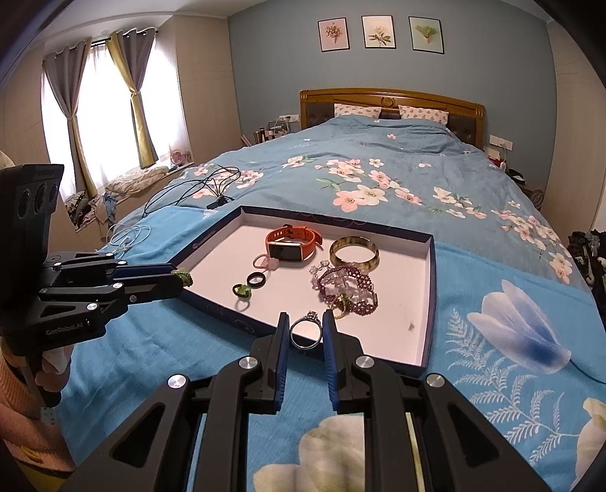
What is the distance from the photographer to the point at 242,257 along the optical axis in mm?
306

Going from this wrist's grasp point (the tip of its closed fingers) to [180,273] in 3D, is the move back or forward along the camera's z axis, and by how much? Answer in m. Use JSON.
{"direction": "forward", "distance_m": 0.027}

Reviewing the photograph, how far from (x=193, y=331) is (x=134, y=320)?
0.310 ft

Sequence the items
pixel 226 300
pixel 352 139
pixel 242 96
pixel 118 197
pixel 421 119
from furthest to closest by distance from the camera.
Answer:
pixel 242 96
pixel 118 197
pixel 421 119
pixel 352 139
pixel 226 300

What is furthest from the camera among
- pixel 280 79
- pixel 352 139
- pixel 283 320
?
pixel 280 79

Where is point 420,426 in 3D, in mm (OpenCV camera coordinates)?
(39, 54, 55)

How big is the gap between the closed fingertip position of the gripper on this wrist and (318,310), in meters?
0.10

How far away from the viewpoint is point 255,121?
8.038 feet

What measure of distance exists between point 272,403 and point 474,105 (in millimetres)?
2358

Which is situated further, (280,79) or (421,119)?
(280,79)

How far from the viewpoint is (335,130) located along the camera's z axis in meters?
1.52

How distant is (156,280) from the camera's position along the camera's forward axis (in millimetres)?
137

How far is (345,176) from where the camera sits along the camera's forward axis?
2.088 feet

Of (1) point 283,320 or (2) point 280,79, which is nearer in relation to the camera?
(1) point 283,320

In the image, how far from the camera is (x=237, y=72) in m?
2.08

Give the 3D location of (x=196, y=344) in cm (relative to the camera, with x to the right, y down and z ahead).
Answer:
(-10.6, 8.1, 20.1)

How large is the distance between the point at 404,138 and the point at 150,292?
1709 millimetres

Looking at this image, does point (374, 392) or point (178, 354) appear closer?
point (374, 392)

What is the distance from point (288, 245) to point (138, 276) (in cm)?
17.7

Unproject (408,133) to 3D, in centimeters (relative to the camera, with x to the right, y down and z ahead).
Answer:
(76.9, -94.6, 139.8)

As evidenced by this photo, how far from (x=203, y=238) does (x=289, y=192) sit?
329 mm

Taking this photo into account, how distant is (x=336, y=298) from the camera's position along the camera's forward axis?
22.8 cm

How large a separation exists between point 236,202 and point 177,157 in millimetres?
2203

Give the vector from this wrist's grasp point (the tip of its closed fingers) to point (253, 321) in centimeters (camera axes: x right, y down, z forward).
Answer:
(-4.3, 1.3, 5.8)

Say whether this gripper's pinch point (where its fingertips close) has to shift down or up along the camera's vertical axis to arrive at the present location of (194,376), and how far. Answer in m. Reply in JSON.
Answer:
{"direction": "down", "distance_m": 0.066}

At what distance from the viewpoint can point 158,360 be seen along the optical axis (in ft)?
0.60

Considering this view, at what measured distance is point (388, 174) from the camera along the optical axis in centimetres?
76.0
